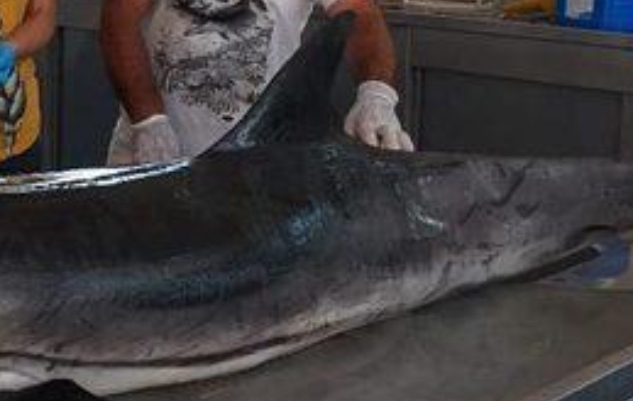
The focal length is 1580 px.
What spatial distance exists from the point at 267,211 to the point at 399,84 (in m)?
2.93

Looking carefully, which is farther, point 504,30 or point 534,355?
point 504,30

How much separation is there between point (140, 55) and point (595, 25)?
1988mm

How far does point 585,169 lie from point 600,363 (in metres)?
0.61

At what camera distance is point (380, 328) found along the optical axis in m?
2.36

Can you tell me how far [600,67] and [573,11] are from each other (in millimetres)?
219

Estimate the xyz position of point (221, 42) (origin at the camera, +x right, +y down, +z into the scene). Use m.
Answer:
(-0.19, -0.32, 3.20)

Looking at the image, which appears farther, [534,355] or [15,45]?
[15,45]

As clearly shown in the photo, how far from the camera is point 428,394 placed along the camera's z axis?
2.09 meters

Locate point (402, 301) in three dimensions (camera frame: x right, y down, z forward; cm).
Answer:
(13, 15, 240)

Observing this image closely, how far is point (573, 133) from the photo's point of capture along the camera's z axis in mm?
4845

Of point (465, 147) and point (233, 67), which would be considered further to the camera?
point (465, 147)

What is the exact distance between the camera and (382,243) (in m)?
2.38

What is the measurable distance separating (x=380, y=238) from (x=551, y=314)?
305mm

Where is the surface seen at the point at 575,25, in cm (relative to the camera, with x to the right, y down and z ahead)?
(78, -53, 486)

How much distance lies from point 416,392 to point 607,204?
30.8 inches

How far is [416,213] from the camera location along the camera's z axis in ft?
8.05

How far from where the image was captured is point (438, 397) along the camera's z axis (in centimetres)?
208

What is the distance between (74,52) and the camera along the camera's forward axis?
5.74 m

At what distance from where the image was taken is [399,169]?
98.4 inches

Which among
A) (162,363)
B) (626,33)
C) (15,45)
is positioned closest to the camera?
(162,363)

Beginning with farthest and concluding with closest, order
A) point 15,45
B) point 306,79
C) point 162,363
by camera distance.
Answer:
1. point 15,45
2. point 306,79
3. point 162,363

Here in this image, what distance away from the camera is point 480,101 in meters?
5.02
